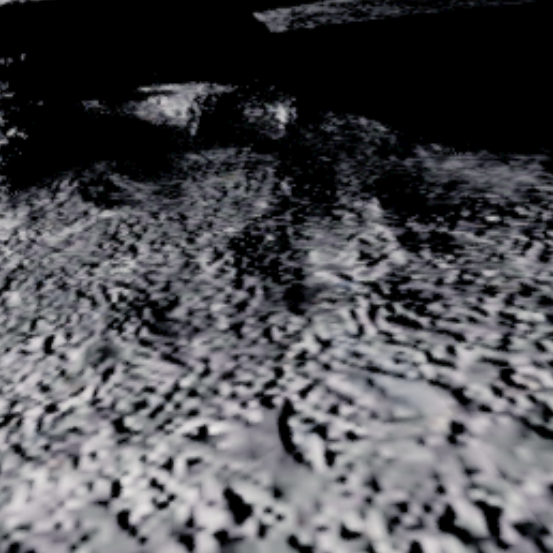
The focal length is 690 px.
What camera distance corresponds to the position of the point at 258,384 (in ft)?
4.91

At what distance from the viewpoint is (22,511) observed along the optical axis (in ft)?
4.04

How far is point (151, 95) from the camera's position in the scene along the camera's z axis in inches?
147

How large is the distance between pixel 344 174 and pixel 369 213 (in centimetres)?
40

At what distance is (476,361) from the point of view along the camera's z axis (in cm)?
149

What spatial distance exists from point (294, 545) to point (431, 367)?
501mm

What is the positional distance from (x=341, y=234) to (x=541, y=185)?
717 millimetres

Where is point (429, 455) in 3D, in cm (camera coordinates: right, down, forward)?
(24, 29, 127)

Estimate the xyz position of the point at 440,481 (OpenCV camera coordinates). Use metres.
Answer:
(0.24, 0.31, 1.22)

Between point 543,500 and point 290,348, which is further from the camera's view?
point 290,348

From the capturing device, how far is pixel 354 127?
3289mm

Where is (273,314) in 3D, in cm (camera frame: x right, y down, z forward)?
(-2, 8, 175)

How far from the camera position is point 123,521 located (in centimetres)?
120

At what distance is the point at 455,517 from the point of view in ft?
3.77

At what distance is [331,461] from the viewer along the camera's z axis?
50.3 inches

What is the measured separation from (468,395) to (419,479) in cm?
24

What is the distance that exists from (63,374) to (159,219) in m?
0.87

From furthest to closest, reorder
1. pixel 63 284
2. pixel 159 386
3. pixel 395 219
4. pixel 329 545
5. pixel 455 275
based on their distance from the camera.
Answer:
pixel 395 219
pixel 63 284
pixel 455 275
pixel 159 386
pixel 329 545

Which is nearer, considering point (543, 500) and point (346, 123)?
point (543, 500)

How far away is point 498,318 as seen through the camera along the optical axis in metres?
1.62

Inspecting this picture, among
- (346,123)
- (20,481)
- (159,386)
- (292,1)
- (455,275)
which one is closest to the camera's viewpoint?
(20,481)

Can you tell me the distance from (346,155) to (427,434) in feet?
5.74
